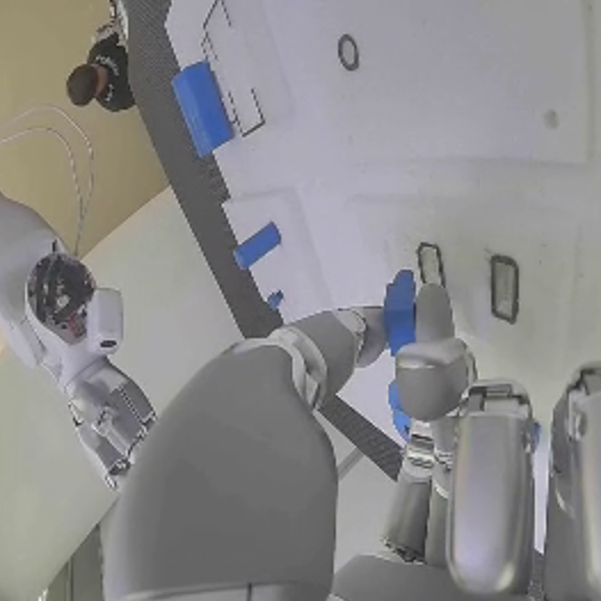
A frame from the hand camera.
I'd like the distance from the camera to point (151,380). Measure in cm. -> 142.6 centimeters
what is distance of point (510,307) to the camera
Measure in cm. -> 10.1 centimeters
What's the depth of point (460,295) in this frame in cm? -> 12.3 centimeters
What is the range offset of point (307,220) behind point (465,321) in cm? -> 9.4 centimeters
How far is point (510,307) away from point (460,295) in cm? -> 2.5 centimeters
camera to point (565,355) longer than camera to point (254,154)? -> no
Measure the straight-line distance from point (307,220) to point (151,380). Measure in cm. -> 144.5 centimeters
